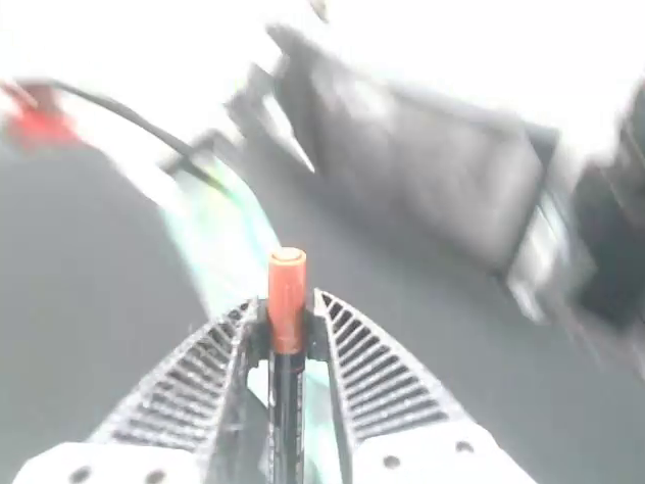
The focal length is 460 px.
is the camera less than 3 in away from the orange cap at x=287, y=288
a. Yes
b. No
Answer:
b
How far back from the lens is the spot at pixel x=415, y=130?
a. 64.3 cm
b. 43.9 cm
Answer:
a
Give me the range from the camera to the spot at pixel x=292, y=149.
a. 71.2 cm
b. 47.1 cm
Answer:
a
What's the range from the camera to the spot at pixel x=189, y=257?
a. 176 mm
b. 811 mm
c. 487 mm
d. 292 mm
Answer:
c
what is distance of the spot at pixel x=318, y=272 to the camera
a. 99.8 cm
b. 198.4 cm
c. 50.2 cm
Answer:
c
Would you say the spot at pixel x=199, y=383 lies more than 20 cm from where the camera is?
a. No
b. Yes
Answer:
a
